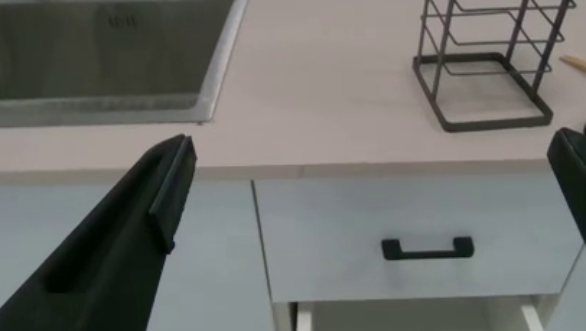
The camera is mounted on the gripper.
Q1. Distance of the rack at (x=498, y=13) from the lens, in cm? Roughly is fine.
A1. about 72 cm

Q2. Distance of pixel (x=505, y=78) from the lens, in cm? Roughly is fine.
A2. about 54 cm

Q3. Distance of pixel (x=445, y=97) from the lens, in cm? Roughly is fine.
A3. about 51 cm

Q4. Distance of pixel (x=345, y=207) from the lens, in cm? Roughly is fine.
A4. about 49 cm

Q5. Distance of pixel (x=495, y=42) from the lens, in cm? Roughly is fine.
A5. about 63 cm

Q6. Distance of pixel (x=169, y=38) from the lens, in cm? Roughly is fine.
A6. about 85 cm

